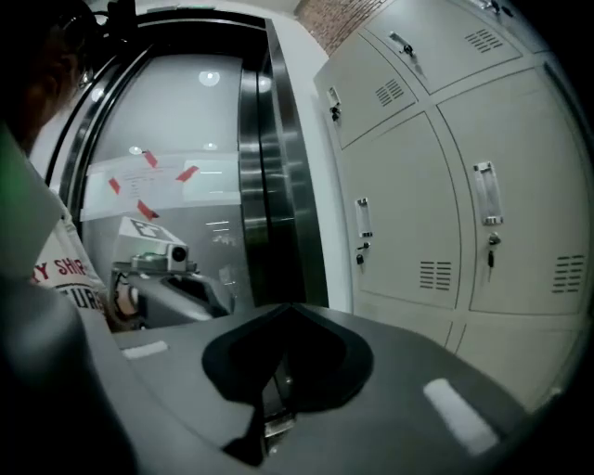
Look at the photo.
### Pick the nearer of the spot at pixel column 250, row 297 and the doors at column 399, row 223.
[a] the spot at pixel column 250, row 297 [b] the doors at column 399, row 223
[b] the doors at column 399, row 223

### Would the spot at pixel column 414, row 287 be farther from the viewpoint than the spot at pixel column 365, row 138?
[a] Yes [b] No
[b] No

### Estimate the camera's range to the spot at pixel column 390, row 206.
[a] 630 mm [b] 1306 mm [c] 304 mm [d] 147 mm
[c] 304 mm

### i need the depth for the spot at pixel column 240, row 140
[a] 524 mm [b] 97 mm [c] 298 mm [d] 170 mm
[a] 524 mm

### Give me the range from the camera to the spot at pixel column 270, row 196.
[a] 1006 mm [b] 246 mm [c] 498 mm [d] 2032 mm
[c] 498 mm

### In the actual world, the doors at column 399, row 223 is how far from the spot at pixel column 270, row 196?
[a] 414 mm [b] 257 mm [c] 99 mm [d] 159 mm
[a] 414 mm

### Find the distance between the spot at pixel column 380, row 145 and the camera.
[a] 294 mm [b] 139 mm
[a] 294 mm

